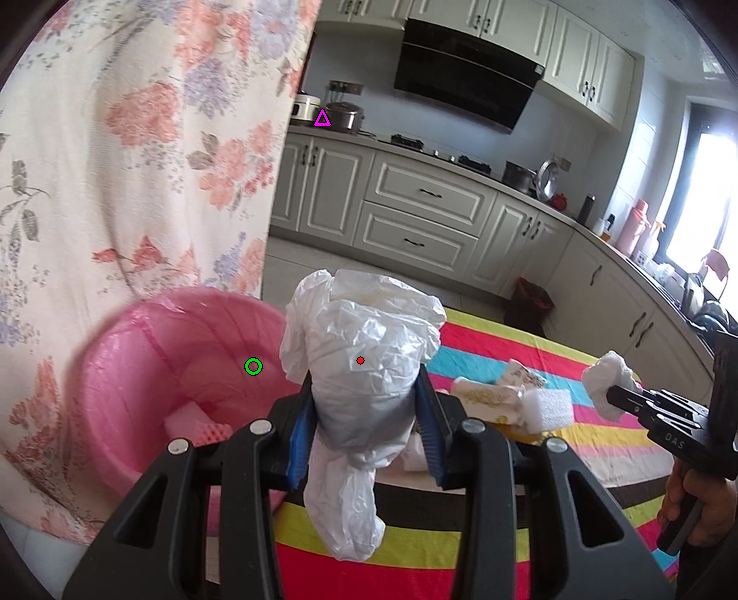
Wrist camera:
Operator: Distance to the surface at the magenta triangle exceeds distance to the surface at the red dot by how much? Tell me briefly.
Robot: My estimate is 1.493 m.
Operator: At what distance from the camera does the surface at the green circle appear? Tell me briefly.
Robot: That's 0.355 m.
